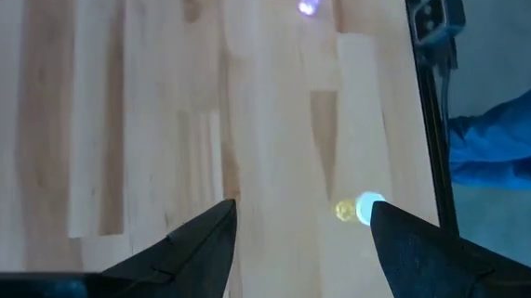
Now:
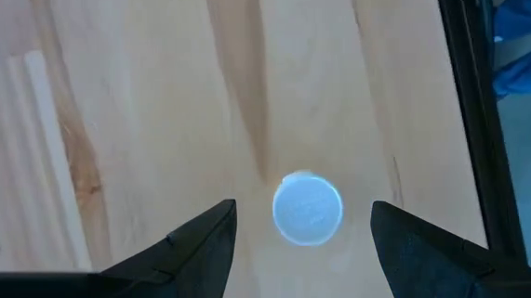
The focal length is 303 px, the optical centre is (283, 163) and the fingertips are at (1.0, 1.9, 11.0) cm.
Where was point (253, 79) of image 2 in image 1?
[330, 141]
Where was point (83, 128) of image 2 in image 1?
[234, 155]
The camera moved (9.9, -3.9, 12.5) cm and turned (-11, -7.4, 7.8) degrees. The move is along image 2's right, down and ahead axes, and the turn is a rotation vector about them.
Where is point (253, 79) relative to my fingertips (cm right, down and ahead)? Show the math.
In image 1: (330, 141)
Lens distortion: small
With the camera's turn undone = (330, 141) rotated by (11, 7.4, -7.8) degrees = (366, 70)
Shift in x = 366 - 253 = 113 px
Pixels from centre = 366 - 283 = 83 px
Depth = (focal length * move right - pixels from centre * move ahead) / shift = (303 * 9.9 - 83 * 12.5) / 113 = (2999.7 - 1037.5) / 113 = 1962.2 / 113 = 17.4 cm
Right of the camera = (x - centre x) * depth / focal length = (253 - 283) * 17.4 / 303 = -1.7 cm
Down from the camera = (y - centre y) * depth / focal length = (79 - 163) * 17.4 / 303 = -4.8 cm
Offset = (right, down, depth) - fingertips = (-1.7, -4.8, 17.4) - (1.0, 1.9, 11.0) = (-2.7, -6.7, 6.4) cm
Between the fingers? no
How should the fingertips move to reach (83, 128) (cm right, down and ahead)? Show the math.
In image 1: (234, 155)
Lens distortion: small
With the camera's turn undone = (234, 155) rotated by (11, 7.4, -7.8) degrees = (268, 101)
Shift in x = 268 - 83 = 185 px
Pixels from centre = 268 - 283 = -15 px
Depth = (focal length * move right - pixels from centre * move ahead) / shift = (303 * 9.9 - (-15) * 12.5) / 185 = (2999.7 - (-187.5)) / 185 = 3187.2 / 185 = 17.2 cm
Right of the camera = (x - centre x) * depth / focal length = (83 - 283) * 17.2 / 303 = -11.4 cm
Down from the camera = (y - centre y) * depth / focal length = (128 - 163) * 17.2 / 303 = -2.0 cm
Offset = (right, down, depth) - fingertips = (-11.4, -2.0, 17.2) - (1.0, 1.9, 11.0) = (-12.4, -3.9, 6.2) cm
Between the fingers? no
